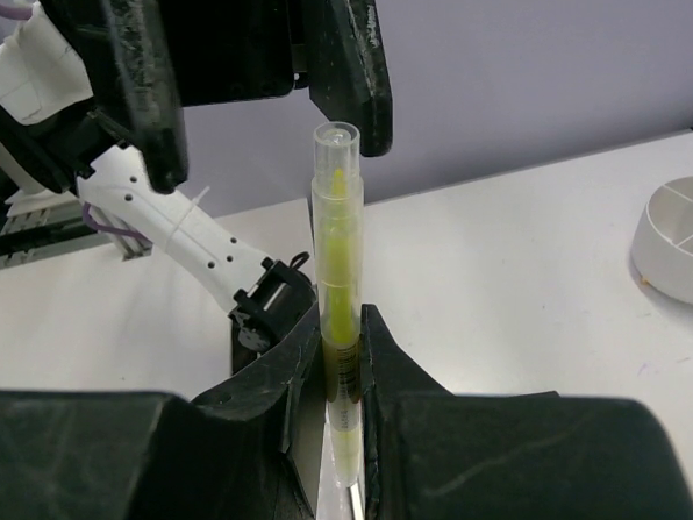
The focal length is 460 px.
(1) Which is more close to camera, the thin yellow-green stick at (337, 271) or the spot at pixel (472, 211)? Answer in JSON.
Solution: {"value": "thin yellow-green stick at (337, 271)"}
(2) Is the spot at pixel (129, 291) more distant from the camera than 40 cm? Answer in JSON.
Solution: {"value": true}
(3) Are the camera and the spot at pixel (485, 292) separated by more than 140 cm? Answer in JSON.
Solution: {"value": false}
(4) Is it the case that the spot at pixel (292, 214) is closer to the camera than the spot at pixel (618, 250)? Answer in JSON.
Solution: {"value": false}
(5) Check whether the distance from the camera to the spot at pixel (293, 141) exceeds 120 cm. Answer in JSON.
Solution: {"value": false}
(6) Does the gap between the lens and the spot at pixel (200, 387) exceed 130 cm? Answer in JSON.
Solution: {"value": false}
